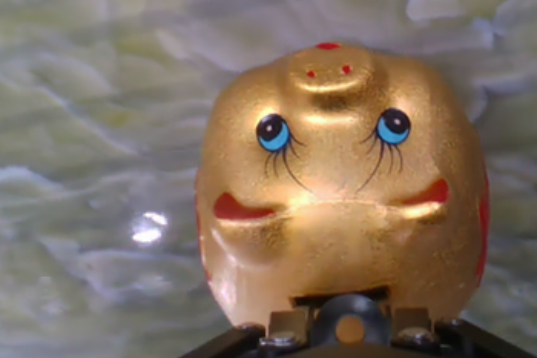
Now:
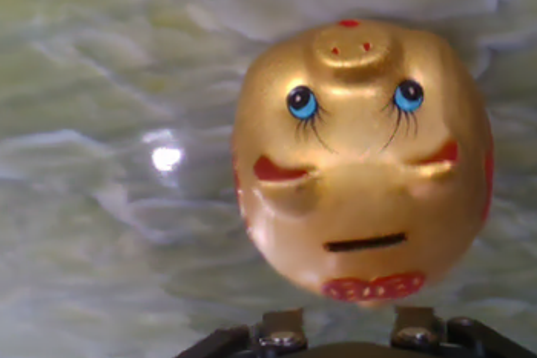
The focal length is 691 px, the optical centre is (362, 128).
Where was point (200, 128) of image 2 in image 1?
[165, 170]
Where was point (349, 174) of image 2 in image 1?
[322, 214]
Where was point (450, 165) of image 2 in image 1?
[439, 207]
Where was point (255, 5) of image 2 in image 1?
[230, 32]
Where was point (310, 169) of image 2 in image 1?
[278, 208]
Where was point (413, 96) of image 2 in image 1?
[398, 127]
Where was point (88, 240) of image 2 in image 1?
[36, 296]
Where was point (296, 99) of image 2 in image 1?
[267, 128]
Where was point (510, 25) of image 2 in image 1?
[506, 66]
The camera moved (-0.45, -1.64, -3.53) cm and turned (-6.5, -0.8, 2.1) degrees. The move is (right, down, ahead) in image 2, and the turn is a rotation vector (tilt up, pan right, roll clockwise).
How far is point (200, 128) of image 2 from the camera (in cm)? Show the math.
In image 1: (165, 170)
Lens distortion: small
Corrected for the turn = (165, 170) rotated by (6.5, 0.8, -2.1) degrees = (176, 99)
Shift in y = 99 - 128 = -29 px
Pixels from centre = 99 - 128 = -29 px
Depth = (focal length · move down - pixels from centre · move ahead) / shift = (691 · (-1.64) - (-29) · (-3.53)) / (-29) = (-1133.24 - 102.37) / (-29) = -1235.61 / (-29) = 42.6 cm
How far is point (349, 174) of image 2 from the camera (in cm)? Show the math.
In image 1: (322, 214)
Lens distortion: small
Corrected for the turn = (322, 214) rotated by (6.5, 0.8, -2.1) degrees = (334, 136)
Shift in y = 136 - 174 = -38 px
Pixels from centre = 136 - 128 = 8 px
Depth = (focal length · move down - pixels from centre · move ahead) / shift = (691 · (-1.64) - 8 · (-3.53)) / (-38) = (-1133.24 - (-28.24)) / (-38) = -1105 / (-38) = 29.1 cm
